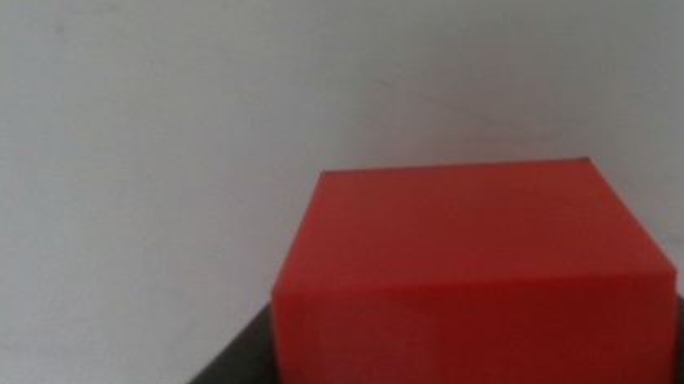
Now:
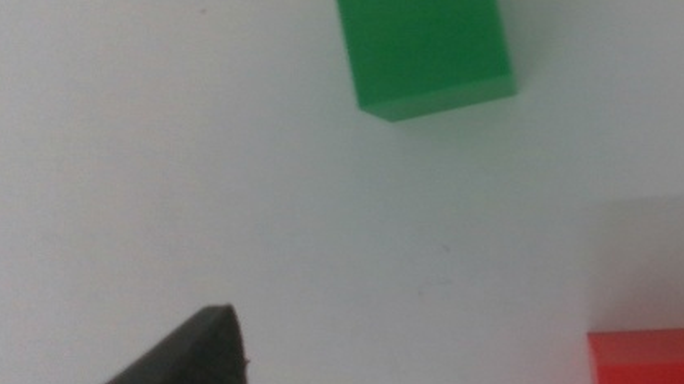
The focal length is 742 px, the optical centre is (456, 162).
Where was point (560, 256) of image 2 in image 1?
out of view
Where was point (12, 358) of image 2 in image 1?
out of view
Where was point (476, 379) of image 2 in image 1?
[165, 171]
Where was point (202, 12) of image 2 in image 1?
out of view
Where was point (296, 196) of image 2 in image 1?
out of view
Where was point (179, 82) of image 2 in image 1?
out of view
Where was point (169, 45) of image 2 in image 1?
out of view
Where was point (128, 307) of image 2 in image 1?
out of view
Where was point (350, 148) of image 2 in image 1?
out of view
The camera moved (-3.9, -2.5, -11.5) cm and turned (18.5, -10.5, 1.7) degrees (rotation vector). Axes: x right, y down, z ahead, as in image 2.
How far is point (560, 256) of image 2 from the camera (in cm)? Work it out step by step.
Same point in image 1: out of view, so can't triangulate
Estimated depth ≈ 27.2 cm
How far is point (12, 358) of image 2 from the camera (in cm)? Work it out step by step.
Same point in image 1: out of view, so can't triangulate
Estimated depth ≈ 29.3 cm
